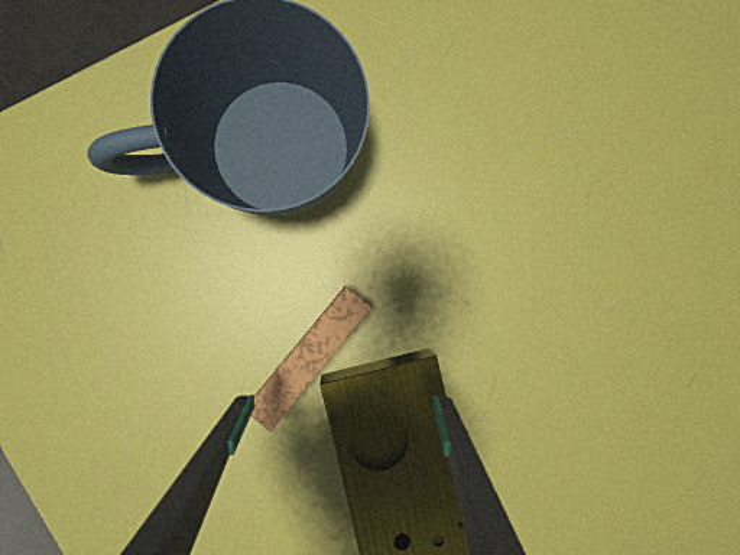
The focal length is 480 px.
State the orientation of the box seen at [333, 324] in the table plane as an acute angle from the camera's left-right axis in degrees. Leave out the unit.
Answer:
51
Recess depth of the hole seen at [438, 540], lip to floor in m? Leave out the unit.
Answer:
0.003
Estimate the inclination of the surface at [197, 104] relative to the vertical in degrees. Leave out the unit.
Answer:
7
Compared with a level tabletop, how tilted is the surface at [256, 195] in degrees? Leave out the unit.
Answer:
1
